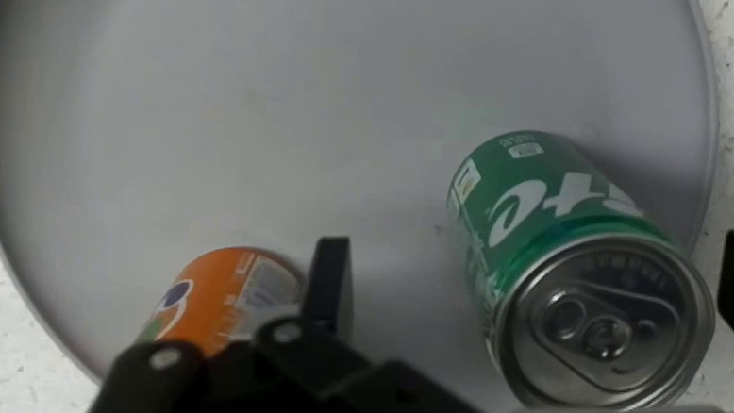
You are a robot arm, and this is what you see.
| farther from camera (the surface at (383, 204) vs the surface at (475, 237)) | The surface at (383, 204). |
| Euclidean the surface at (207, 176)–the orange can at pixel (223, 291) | 5.0 cm. |
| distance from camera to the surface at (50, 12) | 24.5 cm. |
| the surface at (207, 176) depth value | 26.2 cm. |
